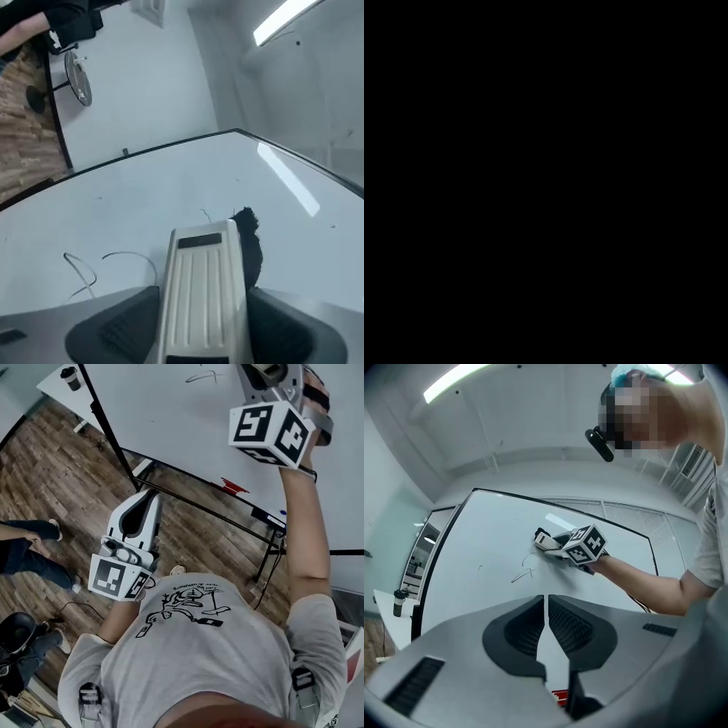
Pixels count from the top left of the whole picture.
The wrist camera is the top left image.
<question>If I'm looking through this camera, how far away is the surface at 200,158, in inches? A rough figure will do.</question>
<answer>13 in</answer>
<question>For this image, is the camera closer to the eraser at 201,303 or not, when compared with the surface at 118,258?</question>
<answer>yes</answer>
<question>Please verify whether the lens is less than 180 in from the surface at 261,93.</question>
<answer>yes</answer>
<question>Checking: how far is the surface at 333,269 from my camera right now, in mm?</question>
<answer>88 mm</answer>
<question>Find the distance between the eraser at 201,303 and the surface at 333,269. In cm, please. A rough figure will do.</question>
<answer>11 cm</answer>
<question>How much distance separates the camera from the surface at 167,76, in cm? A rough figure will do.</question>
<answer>239 cm</answer>
